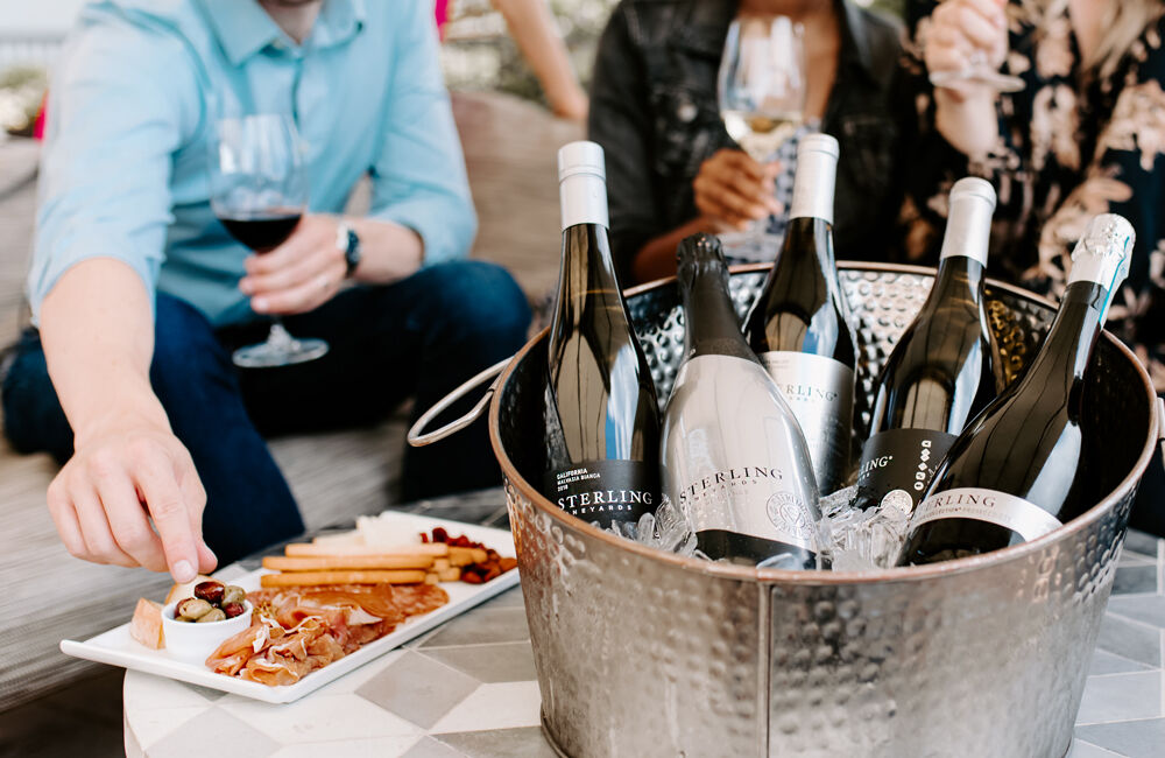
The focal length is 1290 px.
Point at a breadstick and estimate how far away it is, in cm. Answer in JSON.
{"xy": [347, 562], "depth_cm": 86.4}
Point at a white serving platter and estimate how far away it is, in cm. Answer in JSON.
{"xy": [333, 671], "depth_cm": 74.9}
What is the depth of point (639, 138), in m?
1.597
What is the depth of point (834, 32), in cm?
153.8
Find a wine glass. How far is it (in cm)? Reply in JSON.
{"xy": [261, 211], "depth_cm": 116.5}
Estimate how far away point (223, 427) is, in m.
1.153
